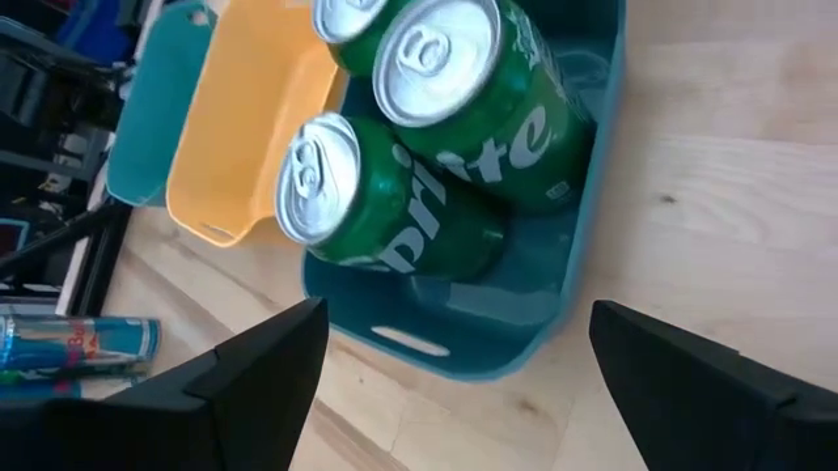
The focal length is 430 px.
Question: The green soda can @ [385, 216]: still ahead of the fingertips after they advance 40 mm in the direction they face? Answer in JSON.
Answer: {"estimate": true}

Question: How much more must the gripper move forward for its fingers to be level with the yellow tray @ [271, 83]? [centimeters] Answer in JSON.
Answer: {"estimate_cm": 32.9}

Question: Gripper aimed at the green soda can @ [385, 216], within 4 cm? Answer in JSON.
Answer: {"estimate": true}

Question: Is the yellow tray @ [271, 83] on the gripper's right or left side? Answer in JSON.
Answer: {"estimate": "left"}

